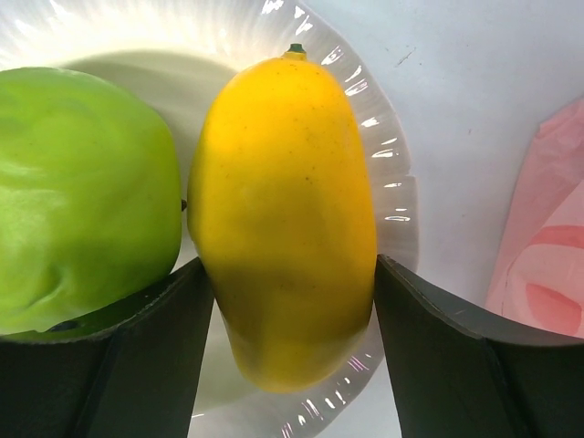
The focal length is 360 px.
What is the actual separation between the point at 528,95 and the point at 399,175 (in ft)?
0.29

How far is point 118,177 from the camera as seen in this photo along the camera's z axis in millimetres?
93

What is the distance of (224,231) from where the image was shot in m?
0.11

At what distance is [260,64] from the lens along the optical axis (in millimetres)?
113

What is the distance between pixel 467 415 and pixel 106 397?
70mm

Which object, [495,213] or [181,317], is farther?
[495,213]

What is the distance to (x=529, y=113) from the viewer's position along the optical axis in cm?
20.1

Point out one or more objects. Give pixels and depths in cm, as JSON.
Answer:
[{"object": "green apple", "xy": [83, 192], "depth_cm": 8.8}, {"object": "white plate", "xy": [388, 164], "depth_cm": 18.7}, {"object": "orange-yellow oblong fruit", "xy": [284, 202], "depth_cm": 10.5}]

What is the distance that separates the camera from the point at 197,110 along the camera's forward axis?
0.490ft

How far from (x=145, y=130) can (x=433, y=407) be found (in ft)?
0.34

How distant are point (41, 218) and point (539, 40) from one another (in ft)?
0.79

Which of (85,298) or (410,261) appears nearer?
(85,298)

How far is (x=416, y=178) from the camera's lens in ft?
0.63

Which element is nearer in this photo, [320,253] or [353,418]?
[320,253]

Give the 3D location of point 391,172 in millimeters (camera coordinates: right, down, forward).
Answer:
(50, -23, 188)

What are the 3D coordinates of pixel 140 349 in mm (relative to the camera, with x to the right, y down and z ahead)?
(-34, 30, 81)

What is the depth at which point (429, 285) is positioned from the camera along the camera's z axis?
109 mm

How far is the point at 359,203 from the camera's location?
116 millimetres
